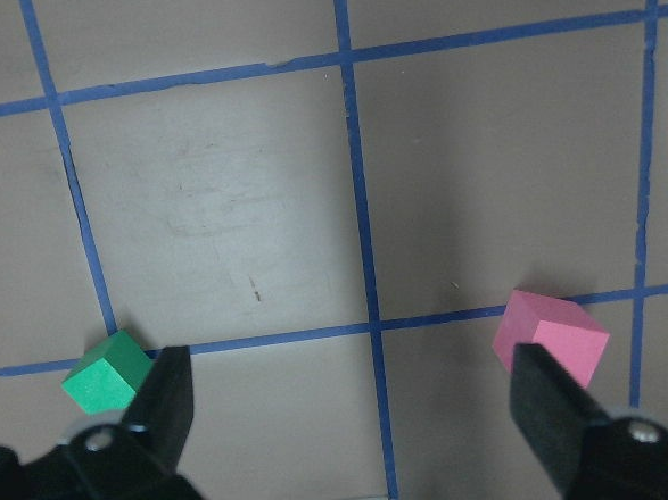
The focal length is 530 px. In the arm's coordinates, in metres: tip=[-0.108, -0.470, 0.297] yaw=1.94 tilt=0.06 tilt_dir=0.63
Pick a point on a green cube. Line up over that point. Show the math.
Green cube: pixel (105, 380)
Going straight down, the gripper lands at: (328, 179)
Offset right in the image ≈ -0.190 m
Offset up in the image ≈ -0.157 m
Image right, in the arm's axes = (cos(yaw), sin(yaw)) = (cos(1.94), sin(1.94)) = (-0.361, 0.933)
Image up, in the arm's axes = (-sin(yaw), cos(yaw)) = (-0.933, -0.361)
Move = offset right × image right + offset up × image up = -0.190 × (-0.361, 0.933) + (-0.157) × (-0.933, -0.361) = (0.215, -0.121) m
Target = tip + move = (-0.108, -0.470) + (0.215, -0.121) = (0.107, -0.591) m
Distance to move = √(0.215² + (-0.121)²) = 0.247 m
Already lined up (within 0.02 m)? 0.247 ≥ 0.02, so no
